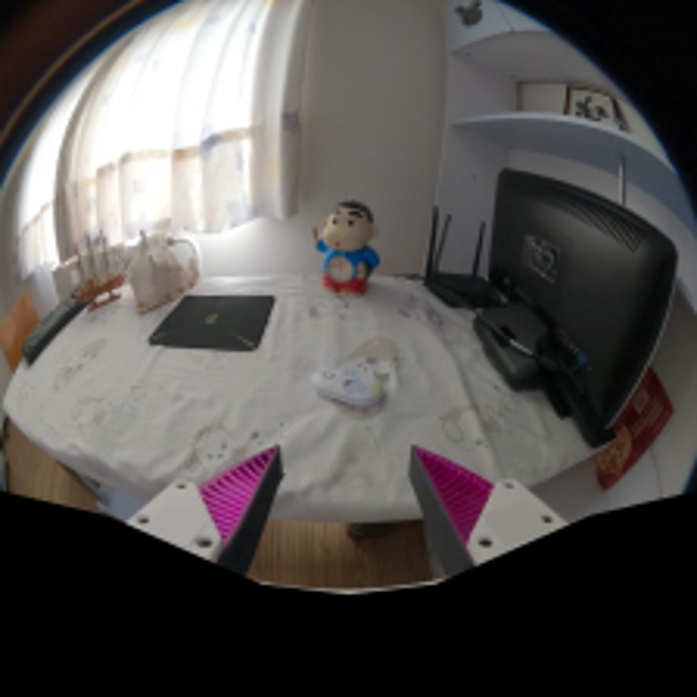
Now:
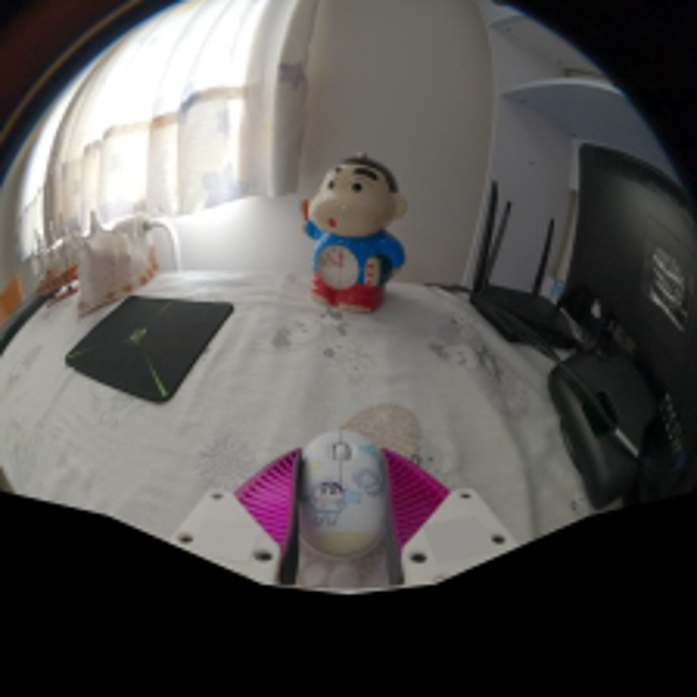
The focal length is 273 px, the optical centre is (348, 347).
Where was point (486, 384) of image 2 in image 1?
[433, 328]
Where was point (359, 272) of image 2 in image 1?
[353, 271]
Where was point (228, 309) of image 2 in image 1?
[271, 298]
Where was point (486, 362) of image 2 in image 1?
[433, 317]
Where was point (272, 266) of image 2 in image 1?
[278, 269]
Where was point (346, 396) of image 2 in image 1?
[356, 336]
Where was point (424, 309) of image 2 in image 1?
[394, 291]
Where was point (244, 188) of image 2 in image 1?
[255, 211]
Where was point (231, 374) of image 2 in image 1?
[291, 331]
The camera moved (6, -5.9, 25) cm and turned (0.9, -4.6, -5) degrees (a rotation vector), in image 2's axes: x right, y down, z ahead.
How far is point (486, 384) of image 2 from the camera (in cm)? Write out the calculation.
Same point in image 1: (433, 328)
Lens distortion: too large to triangulate
Estimated depth ≈ 30.1 cm
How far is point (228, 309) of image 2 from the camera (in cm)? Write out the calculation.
Same point in image 1: (271, 298)
Lens distortion: too large to triangulate
Estimated depth ≈ 37.5 cm
